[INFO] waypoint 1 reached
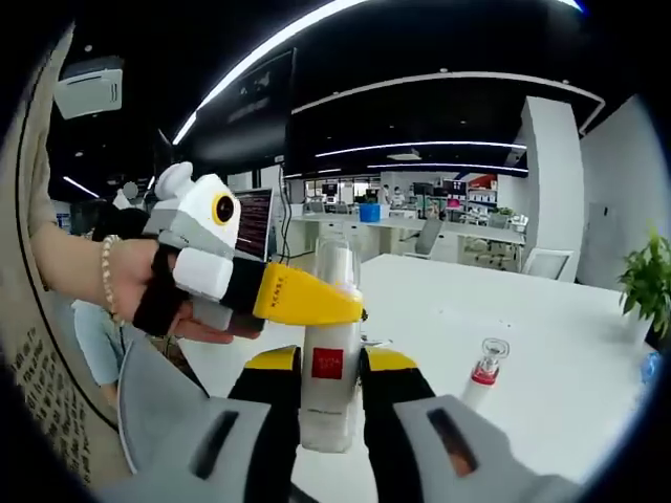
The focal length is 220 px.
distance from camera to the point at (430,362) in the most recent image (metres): 0.393
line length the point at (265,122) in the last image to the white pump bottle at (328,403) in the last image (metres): 0.608
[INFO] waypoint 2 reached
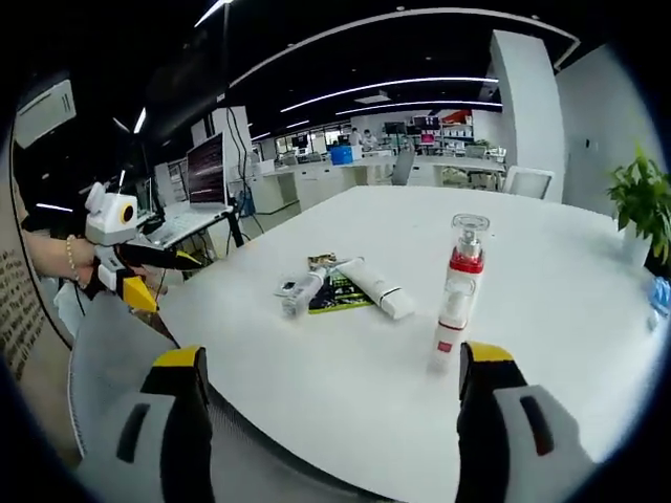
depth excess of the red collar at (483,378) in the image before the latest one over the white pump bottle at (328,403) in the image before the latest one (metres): 0.105
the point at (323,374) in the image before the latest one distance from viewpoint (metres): 0.096
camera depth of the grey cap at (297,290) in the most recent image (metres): 0.361
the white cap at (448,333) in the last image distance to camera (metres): 0.178
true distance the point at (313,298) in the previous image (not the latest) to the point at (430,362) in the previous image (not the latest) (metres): 0.427
